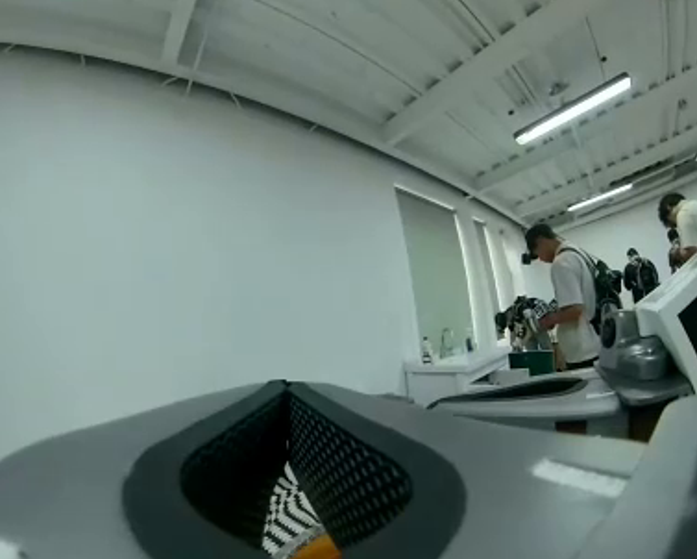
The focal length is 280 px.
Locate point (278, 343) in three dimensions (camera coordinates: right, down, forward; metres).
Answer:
(-0.384, 0.364, 1.518)

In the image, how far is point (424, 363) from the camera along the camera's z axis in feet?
6.87

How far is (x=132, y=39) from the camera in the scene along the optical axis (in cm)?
97.9

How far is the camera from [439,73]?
183.1 centimetres

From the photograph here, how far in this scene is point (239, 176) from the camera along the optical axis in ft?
5.09

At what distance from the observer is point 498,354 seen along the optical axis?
7.596 ft

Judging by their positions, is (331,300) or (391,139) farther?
(391,139)

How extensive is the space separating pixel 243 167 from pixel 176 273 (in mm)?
805

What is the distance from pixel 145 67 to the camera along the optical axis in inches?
43.52

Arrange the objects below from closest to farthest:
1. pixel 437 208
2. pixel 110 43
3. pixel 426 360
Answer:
pixel 110 43 < pixel 426 360 < pixel 437 208

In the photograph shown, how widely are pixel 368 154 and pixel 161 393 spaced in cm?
247.8

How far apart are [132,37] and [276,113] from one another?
3.764 feet

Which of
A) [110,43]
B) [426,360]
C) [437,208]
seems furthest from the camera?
[437,208]

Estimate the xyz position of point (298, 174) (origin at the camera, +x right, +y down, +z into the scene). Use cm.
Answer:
(-34.0, -74.5, 187.5)

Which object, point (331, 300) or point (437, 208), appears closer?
point (331, 300)

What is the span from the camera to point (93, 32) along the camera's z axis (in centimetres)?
81.1

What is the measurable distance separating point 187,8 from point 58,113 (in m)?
0.92

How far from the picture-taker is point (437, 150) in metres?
2.89

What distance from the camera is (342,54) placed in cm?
156.9

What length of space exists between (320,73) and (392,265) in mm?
1595

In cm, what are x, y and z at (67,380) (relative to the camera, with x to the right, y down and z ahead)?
(-114.0, 47.0, 78.7)

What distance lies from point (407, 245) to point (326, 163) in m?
1.14
